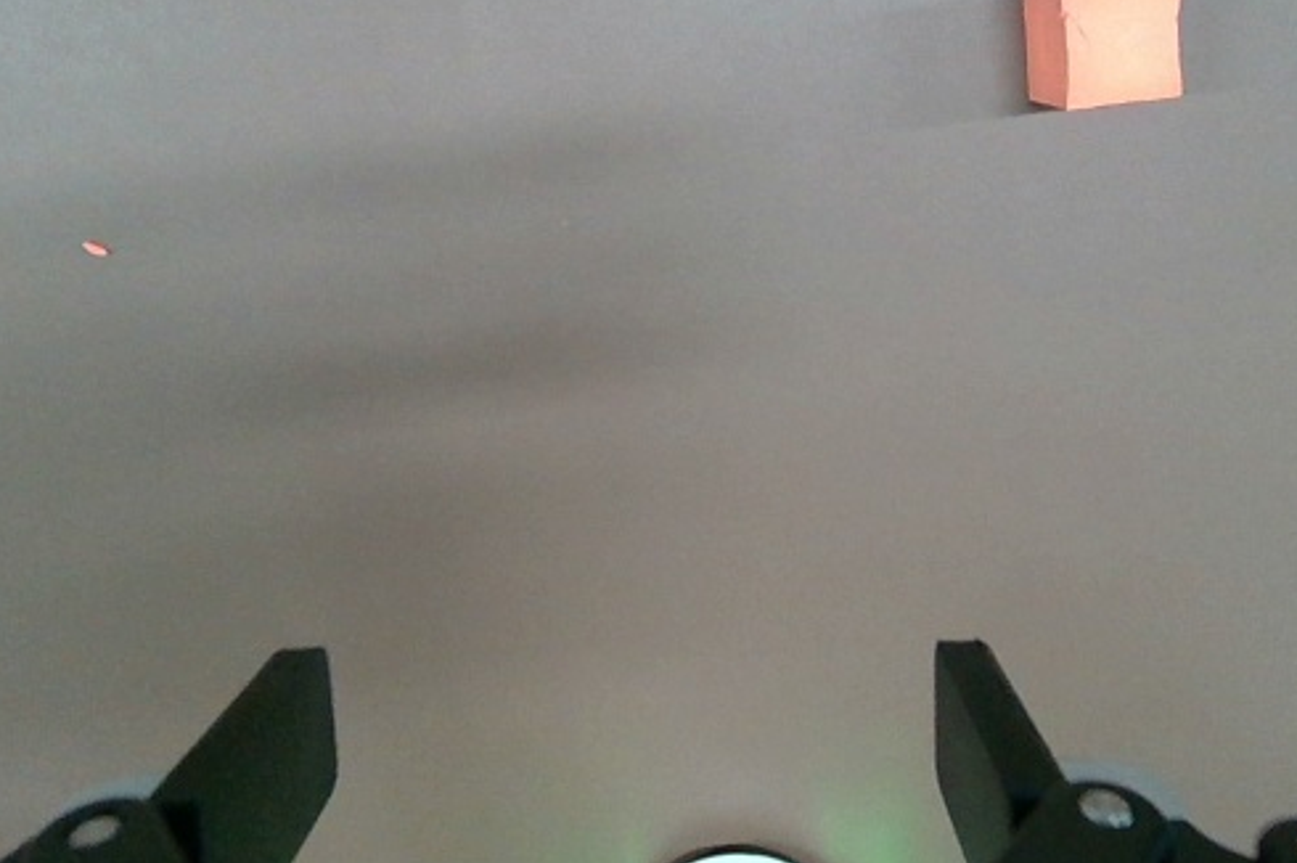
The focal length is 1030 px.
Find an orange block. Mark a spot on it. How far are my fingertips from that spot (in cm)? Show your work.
Where the fingertips would meet: pixel (635, 657), depth ≈ 16.4 cm
Orange block: pixel (1099, 30), depth ≈ 49.3 cm
Forward = object depth − fingertip depth = 49.3 − 16.4 = 32.9 cm
Right of the fingertips ≈ 20.3 cm
Down from the fingertips ≈ -18.3 cm
Straight-line distance = √(forward² + right² + down²) = √(32.9² + 20.3² + (-18.3)²) = 42.8 cm
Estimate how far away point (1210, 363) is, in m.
0.602
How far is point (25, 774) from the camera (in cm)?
68.5
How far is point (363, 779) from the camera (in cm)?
68.8
